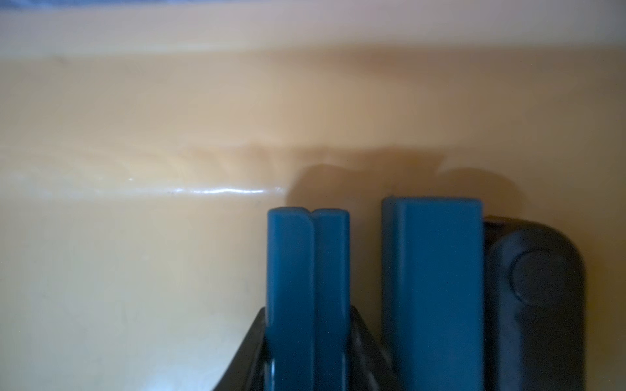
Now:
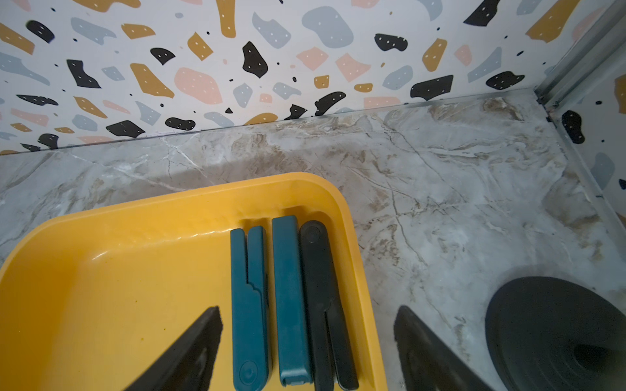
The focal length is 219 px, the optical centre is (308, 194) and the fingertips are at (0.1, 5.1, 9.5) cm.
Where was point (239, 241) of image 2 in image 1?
[297, 242]
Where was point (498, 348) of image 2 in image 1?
out of view
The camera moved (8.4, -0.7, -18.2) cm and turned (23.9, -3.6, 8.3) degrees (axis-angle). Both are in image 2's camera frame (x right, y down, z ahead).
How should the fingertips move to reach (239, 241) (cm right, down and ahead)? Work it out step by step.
Match in image 1: (297, 242)
Lens distortion: small
With the camera's turn undone = (297, 242) rotated by (-23.9, 3.6, -8.3) degrees = (326, 355)
Shift in y = 355 - 241 = 114 px
Pixels from centre = 355 - 194 = 161 px
Depth = (focal length × move down - pixels from centre × move ahead) / shift = (219 × (-0.7) - 161 × (-18.2)) / 114 = (-153.3 - (-2930.2)) / 114 = 2776.9 / 114 = 24.4 cm
Right of the camera ≈ -7.7 cm
Down from the camera ≈ 4.9 cm
From the fingertips = (right, down, depth) - fingertips = (-7.7, 4.9, 24.4) - (0.1, 5.1, 9.5) = (-7.8, -0.2, 14.9) cm
Would the fingertips close on that exact spot? no
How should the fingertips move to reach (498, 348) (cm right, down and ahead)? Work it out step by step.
Match in image 1: out of view, so can't triangulate
Depth ≈ 19.1 cm
Right of the camera ≈ 16.6 cm
Down from the camera ≈ 12.6 cm
From the fingertips = (right, down, depth) - fingertips = (16.6, 12.6, 19.1) - (0.1, 5.1, 9.5) = (16.5, 7.5, 9.6) cm
Would the fingertips close on that exact spot? no
